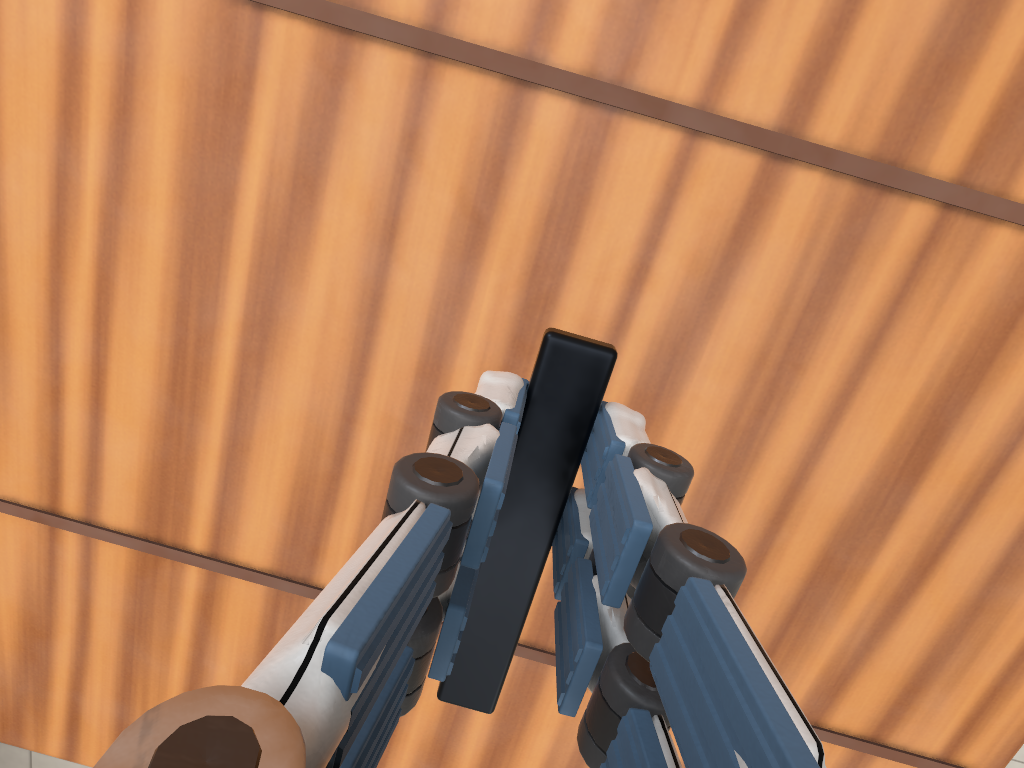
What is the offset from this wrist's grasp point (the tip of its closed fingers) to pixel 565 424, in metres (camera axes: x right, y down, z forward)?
(0.007, -0.018, 0.006)

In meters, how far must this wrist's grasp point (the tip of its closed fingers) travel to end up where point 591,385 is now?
0.032

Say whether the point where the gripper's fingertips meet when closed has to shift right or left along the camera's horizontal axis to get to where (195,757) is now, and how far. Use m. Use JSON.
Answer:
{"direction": "left", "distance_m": 0.031}

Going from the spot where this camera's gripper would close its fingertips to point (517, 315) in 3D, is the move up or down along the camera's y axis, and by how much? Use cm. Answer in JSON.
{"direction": "up", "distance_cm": 6.4}

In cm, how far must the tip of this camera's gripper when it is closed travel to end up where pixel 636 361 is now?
16.1

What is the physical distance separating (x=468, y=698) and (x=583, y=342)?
0.124 metres

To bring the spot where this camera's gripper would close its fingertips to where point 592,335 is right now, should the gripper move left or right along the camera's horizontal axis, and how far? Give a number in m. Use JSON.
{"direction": "right", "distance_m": 0.034}

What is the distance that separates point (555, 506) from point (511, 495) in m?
0.013

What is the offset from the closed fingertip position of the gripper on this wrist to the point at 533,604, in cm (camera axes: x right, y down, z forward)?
(0.6, 10.4, 19.7)

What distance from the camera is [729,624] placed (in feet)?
0.259

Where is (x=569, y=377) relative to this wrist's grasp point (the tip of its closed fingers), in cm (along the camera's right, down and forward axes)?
(0.8, -3.1, 0.2)

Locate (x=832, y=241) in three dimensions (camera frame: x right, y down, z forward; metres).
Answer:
(0.150, -0.067, 0.265)

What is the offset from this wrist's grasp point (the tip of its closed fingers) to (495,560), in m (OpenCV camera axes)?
(-0.012, 0.023, 0.021)

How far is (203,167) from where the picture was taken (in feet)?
0.907

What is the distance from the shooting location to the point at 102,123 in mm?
274

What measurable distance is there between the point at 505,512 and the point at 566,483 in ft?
0.065

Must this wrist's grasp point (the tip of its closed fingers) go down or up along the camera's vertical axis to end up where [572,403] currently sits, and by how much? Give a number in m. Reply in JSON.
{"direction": "up", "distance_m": 0.024}

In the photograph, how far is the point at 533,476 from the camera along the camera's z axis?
15.8 cm

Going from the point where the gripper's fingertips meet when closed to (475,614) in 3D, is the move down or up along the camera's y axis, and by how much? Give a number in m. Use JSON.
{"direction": "down", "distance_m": 0.042}

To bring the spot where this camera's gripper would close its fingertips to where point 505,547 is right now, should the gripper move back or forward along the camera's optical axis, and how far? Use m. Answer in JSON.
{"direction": "forward", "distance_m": 0.020}
